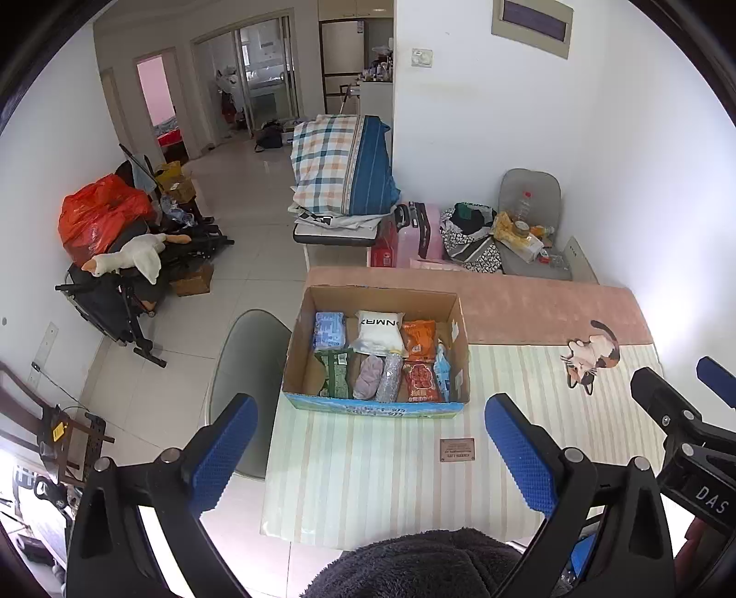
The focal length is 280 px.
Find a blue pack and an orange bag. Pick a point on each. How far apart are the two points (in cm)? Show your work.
Blue pack: at (329, 324), depth ≈ 63.5 cm
Orange bag: at (419, 338), depth ≈ 61.0 cm
Offset across the image ≈ 20.2 cm
Depth offset = 63.5 - 61.0 = 2.5 cm
Total distance = sqrt(offset across the image^2 + depth offset^2) = sqrt(20.2^2 + 2.5^2) = 20.4 cm
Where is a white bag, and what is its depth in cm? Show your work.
Pixel: (378, 325)
Edge pixels: (378, 355), (381, 312)
Size in the image = sqrt((381 - 378)^2 + (355 - 312)^2) = 43 px
True size ≈ 9.8 cm
Distance = focal length * true size / size in the image = 280 * 9.8 / 43 = 63.8 cm
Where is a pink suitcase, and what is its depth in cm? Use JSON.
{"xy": [419, 235], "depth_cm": 127.5}
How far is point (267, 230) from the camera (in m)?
2.087
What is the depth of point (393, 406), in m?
0.468
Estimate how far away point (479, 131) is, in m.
1.066
